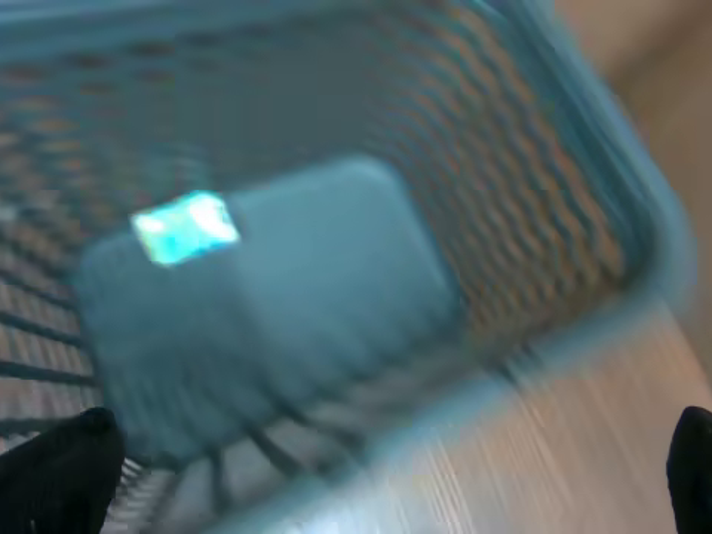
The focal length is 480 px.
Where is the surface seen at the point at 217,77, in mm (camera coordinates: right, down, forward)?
(-101, -137, 351)

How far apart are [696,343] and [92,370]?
2.345 feet

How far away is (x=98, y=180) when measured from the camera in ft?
1.289

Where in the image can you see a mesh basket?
[334,297]

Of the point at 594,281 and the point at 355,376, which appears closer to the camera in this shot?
the point at 594,281

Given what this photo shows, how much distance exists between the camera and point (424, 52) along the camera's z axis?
40.9 cm

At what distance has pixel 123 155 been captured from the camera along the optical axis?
1.244 feet

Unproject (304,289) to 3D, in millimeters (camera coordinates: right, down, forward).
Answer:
(-52, 23, 495)

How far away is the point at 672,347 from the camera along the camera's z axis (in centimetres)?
61.6

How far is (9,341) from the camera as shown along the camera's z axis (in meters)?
0.293

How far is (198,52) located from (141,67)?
0.123ft

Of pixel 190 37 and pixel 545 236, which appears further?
pixel 545 236

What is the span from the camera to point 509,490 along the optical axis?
506mm

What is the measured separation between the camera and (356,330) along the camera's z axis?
0.493 m

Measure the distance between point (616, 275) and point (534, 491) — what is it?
0.985 ft

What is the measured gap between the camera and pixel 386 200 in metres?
0.548

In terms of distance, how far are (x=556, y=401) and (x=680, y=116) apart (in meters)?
0.398

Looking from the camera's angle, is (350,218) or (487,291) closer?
(487,291)
